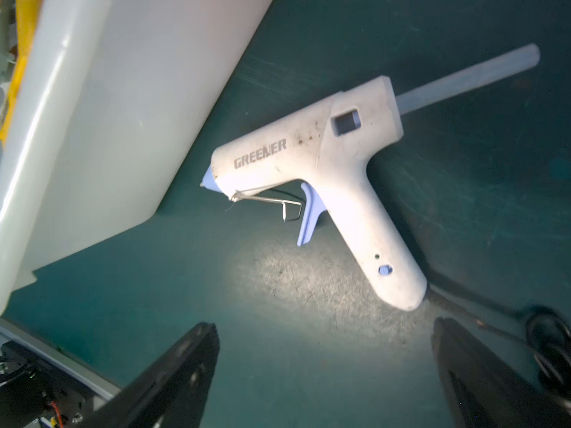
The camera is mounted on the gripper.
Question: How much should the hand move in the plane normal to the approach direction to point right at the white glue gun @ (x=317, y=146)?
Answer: Left 0.4 centimeters / up 4.9 centimeters.

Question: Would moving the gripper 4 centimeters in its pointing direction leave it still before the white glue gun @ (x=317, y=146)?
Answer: Yes.

